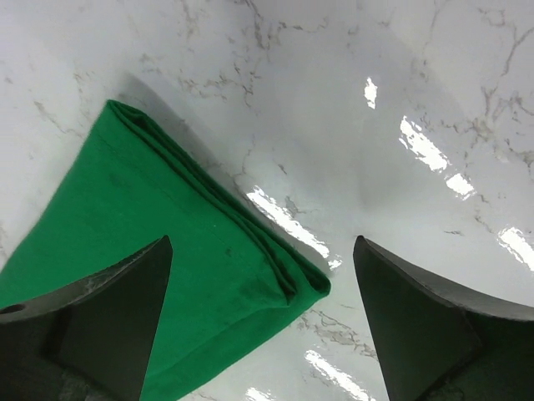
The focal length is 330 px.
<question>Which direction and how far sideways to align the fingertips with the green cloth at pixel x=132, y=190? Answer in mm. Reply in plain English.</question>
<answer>Lining my fingers up with the green cloth takes a sideways move of 70 millimeters left.</answer>
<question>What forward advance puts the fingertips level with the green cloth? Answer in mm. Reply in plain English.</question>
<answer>The fingertips would draw even with the green cloth after a forward move of 39 millimeters.</answer>
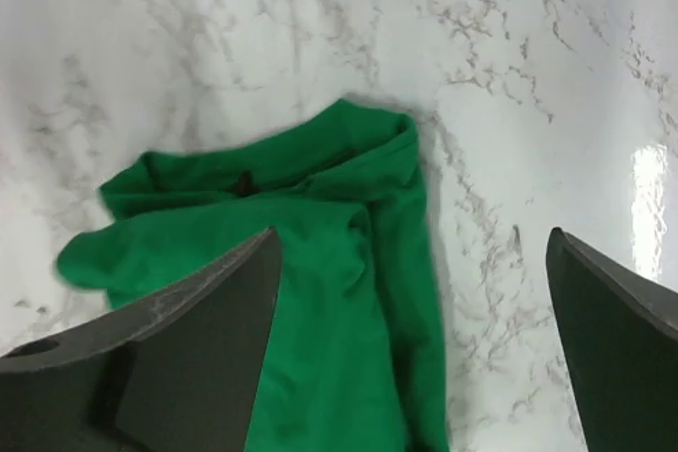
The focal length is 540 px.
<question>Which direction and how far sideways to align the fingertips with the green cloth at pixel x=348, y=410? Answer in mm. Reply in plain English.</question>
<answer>Lining my fingers up with the green cloth takes a sideways move of 33 millimeters left.</answer>
